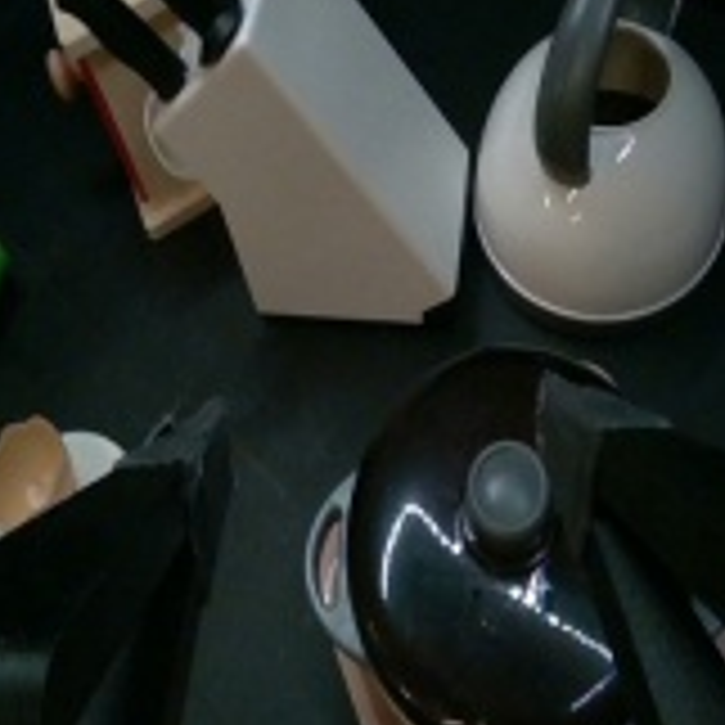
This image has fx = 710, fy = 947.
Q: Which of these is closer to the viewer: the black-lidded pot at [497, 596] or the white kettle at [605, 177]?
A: the black-lidded pot
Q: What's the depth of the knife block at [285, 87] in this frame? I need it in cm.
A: 28.0 cm
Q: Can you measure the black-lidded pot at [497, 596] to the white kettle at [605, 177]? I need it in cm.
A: 14.8 cm
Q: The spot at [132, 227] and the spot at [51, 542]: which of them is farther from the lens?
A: the spot at [132, 227]
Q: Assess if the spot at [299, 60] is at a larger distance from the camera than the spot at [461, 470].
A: yes
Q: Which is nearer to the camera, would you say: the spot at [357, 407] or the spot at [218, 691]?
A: the spot at [218, 691]
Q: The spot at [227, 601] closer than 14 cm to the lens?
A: no
